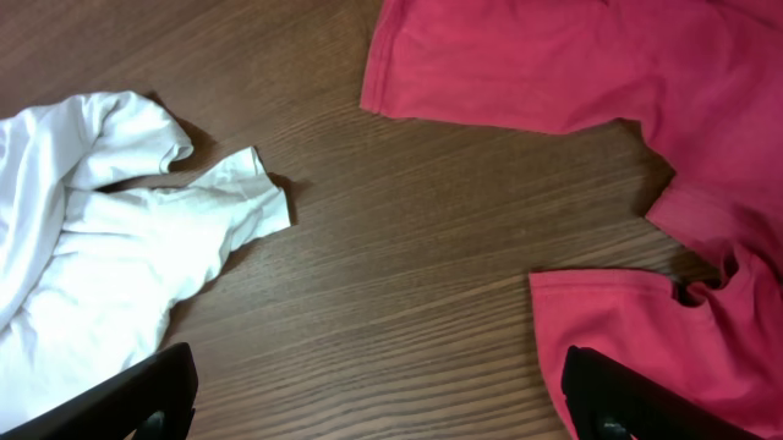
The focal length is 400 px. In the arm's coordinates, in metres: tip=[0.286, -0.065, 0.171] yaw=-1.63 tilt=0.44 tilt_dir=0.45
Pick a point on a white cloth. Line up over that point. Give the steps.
White cloth: pixel (142, 245)
Where the gripper would land: (448, 258)
Error right in the image: about -0.246 m
Error up in the image: about 0.001 m
Image right, in the arm's axes = (cos(yaw), sin(yaw)) = (cos(-1.63), sin(-1.63)) = (-0.059, -0.998)
Image up, in the arm's axes = (-sin(yaw), cos(yaw)) = (0.998, -0.059)
Move = error right * image right + error up * image up = -0.246 * (-0.059, -0.998) + 0.001 * (0.998, -0.059) = (0.016, 0.245) m
New position = tip + move = (0.286, -0.065) + (0.016, 0.245) = (0.302, 0.180) m
Length of the move = sqrt(0.016^2 + 0.245^2) = 0.246 m
Lined up already (within 0.02 m)? 0.246 >= 0.02, so no
